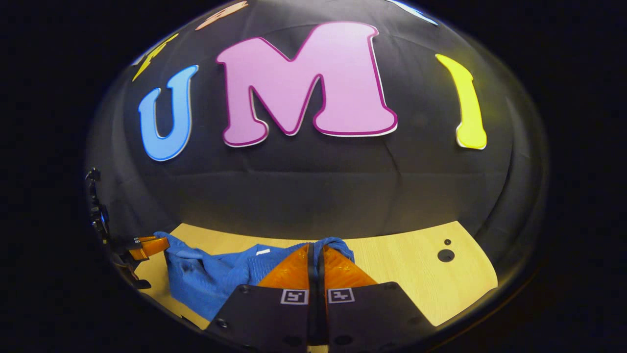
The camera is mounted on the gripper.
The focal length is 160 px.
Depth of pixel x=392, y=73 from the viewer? 195 mm.
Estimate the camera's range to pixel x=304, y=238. Roughly 421 mm from the viewpoint.
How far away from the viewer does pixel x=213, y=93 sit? Estimated at 240 mm.
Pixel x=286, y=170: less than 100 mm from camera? No.
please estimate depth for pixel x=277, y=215 Roughly 383 mm from the viewpoint.
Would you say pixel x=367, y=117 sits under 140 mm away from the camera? No.
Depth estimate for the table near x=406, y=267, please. It's about 264 mm away.
